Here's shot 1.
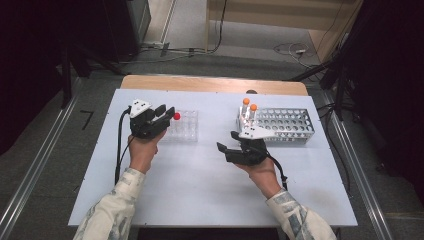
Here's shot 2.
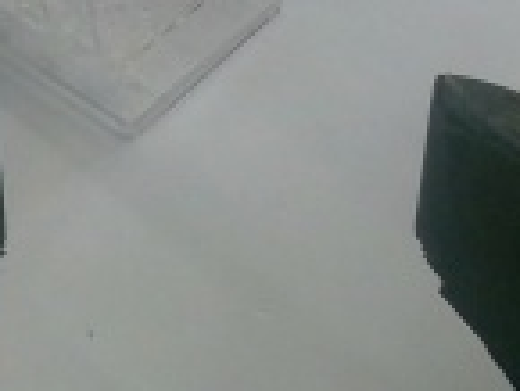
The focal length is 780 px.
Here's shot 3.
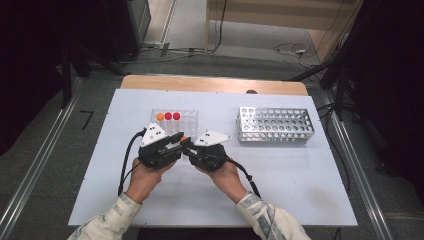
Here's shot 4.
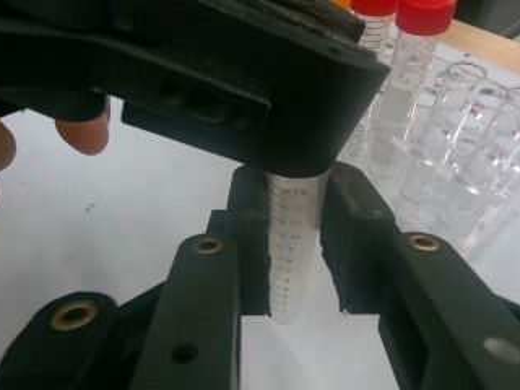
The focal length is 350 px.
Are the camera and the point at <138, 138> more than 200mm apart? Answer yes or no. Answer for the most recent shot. Yes.
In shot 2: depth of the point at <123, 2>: Seen from the camera, the point at <123, 2> lies at a depth of 214mm.
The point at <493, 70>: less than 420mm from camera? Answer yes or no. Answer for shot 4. Yes.
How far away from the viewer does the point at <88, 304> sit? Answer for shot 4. Relative to the camera, the point at <88, 304> sits at a depth of 61mm.
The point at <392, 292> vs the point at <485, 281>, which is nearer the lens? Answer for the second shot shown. Of the point at <392, 292> and the point at <485, 281>, nearest the camera position is the point at <485, 281>.
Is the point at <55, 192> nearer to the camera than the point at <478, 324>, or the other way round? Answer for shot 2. Weighing the point at <478, 324> against the point at <55, 192> for camera distance, the nearer is the point at <478, 324>.
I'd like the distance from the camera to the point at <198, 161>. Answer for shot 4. The point at <198, 161> lies at roughly 267mm from the camera.
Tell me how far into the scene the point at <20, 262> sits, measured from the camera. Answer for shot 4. The point at <20, 262> has a depth from the camera of 217mm.
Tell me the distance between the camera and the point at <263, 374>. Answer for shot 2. The photo places the point at <263, 374> at a depth of 200mm.
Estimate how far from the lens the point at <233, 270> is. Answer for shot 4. From the look of it, the point at <233, 270> is 65mm from the camera.
